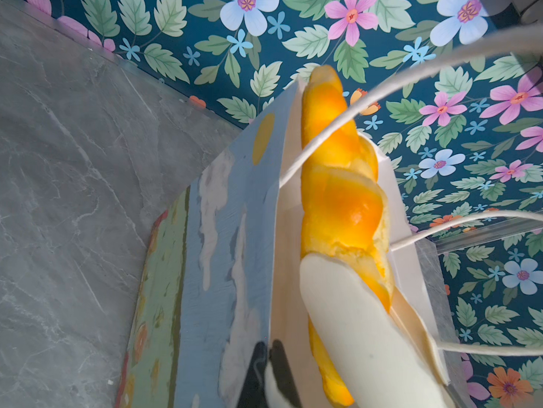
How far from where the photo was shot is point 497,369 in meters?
0.63

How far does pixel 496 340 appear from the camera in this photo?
651 mm

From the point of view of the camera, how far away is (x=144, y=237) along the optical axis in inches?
12.96

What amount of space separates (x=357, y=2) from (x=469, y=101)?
26.4cm

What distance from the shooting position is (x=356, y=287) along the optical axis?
0.09 m

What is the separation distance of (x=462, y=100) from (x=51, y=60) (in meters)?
0.65

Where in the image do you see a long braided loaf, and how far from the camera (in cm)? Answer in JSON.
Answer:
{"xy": [338, 203], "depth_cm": 10.3}

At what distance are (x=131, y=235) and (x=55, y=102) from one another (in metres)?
0.19

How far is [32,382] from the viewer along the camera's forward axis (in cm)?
22.6

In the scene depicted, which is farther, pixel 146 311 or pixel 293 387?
pixel 146 311

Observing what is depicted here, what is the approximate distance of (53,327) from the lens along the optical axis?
0.25m

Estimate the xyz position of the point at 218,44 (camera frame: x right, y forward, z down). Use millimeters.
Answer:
(-85, 402, -237)

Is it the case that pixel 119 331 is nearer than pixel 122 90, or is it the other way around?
pixel 119 331

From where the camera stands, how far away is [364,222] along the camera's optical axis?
0.332 ft

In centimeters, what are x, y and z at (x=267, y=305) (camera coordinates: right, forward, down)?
(-0.2, 9.6, 3.7)

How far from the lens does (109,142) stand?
1.152 feet

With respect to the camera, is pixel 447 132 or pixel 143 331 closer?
pixel 143 331

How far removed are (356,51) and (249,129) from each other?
0.33 metres
